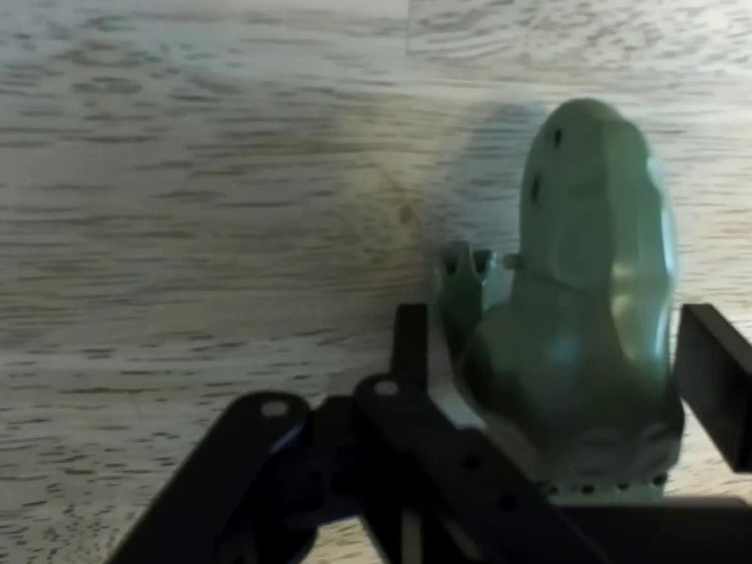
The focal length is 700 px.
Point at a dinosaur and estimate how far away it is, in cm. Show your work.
Location: (587, 243)
Edge pixels: (547, 118), (565, 489)
Apparent size = sqrt((565 - 547)**2 + (489 - 118)**2) = 371 px
True size ~ 7.4 cm
Depth = focal length * true size / apparent size = 700 * 7.4 / 371 = 14.0 cm
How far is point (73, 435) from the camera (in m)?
0.160
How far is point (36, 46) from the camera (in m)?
0.129
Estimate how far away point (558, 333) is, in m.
0.135
